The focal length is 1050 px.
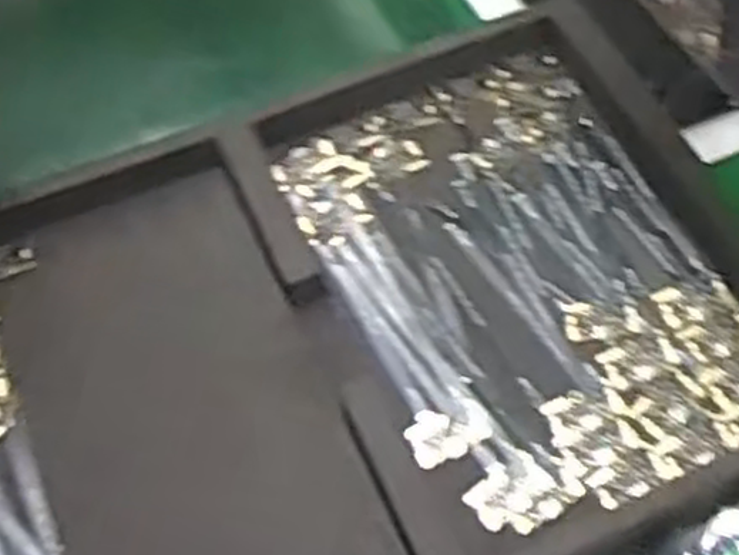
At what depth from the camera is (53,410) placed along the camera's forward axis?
1.645 ft

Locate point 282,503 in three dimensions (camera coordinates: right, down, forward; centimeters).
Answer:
(-3.9, 10.3, 48.1)

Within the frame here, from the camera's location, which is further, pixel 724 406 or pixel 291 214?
pixel 291 214

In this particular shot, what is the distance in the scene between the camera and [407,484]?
479 millimetres

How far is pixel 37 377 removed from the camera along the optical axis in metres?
0.52

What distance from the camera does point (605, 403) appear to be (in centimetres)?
49.7

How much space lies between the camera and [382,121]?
0.60 meters

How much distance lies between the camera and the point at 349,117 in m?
0.60

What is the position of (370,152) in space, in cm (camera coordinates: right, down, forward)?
(0.1, -6.9, 58.8)

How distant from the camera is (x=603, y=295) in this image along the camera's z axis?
0.53 m

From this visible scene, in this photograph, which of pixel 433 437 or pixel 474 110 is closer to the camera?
pixel 433 437

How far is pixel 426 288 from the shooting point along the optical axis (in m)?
0.54

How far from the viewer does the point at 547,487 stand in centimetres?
47.9

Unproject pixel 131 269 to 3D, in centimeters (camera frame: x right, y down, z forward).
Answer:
(-11.8, -0.4, 53.5)

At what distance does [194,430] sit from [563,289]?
196 mm

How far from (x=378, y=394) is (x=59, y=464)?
0.492ft

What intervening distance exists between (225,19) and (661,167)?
0.31 meters

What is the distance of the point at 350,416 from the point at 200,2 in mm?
337

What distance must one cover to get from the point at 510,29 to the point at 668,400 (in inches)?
9.79

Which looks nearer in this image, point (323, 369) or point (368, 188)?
point (323, 369)
